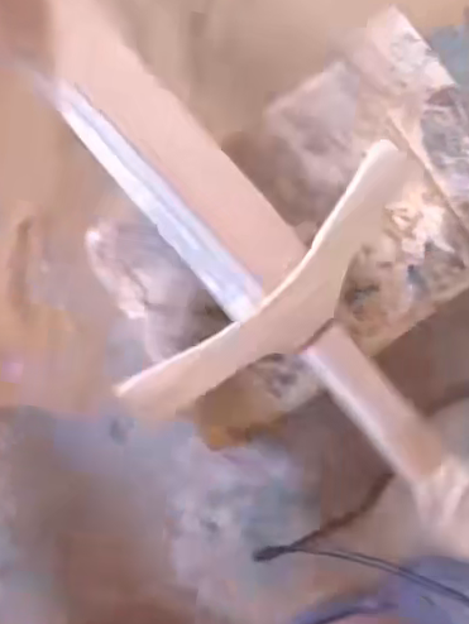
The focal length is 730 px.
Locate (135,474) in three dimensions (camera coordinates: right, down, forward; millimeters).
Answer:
(-98, 162, 723)

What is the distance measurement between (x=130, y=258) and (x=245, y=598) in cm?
35.6

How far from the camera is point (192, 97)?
79.5cm

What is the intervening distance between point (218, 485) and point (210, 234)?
1.195ft

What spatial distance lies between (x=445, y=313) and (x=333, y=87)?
0.273m

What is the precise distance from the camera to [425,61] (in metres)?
0.591

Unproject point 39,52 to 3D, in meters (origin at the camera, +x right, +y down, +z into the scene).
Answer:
(-0.105, -0.140, 0.406)

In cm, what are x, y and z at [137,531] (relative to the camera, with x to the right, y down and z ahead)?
(-9.7, 21.8, 71.7)

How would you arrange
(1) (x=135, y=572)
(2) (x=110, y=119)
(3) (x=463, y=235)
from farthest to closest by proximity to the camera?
(1) (x=135, y=572)
(3) (x=463, y=235)
(2) (x=110, y=119)

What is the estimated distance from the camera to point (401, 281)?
0.579 m

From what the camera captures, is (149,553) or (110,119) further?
(149,553)

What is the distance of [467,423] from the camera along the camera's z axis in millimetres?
731

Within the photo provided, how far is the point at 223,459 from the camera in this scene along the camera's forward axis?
0.728m

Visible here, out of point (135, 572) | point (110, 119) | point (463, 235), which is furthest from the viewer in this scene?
point (135, 572)

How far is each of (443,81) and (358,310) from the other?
196 millimetres

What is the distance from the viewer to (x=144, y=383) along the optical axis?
431 millimetres

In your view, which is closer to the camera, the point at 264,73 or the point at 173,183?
the point at 173,183

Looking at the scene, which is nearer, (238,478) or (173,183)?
(173,183)

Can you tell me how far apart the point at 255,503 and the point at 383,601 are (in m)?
0.159

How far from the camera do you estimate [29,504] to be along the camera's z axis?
73.0 centimetres

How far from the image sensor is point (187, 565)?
71.5 centimetres

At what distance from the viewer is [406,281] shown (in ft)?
1.896

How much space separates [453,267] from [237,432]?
8.60 inches
